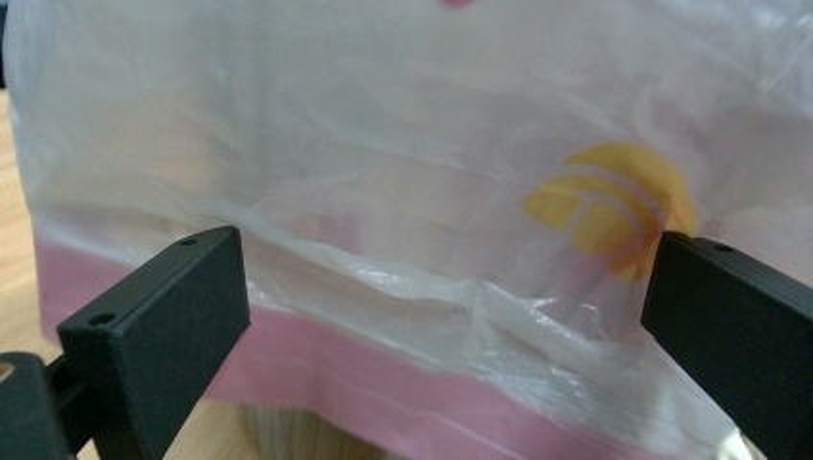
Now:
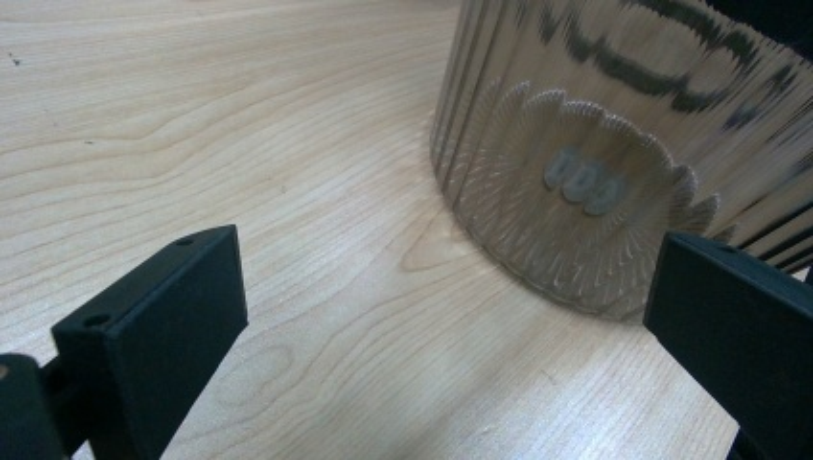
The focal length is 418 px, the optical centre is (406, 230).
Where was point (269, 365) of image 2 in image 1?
out of view
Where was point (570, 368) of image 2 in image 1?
out of view
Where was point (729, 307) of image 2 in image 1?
on the gripper
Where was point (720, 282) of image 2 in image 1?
on the gripper
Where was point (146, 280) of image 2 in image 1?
on the gripper
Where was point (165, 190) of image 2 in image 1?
out of view
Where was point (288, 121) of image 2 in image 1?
hidden
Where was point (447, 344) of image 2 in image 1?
out of view
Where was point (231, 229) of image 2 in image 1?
on the gripper
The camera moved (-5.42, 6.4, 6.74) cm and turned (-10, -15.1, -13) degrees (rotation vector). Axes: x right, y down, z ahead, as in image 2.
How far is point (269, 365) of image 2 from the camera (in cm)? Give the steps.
In image 1: out of view, so can't triangulate
Depth by eye ≈ 13.5 cm
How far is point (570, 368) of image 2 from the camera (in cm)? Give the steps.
In image 1: out of view, so can't triangulate
Depth by eye ≈ 15.6 cm
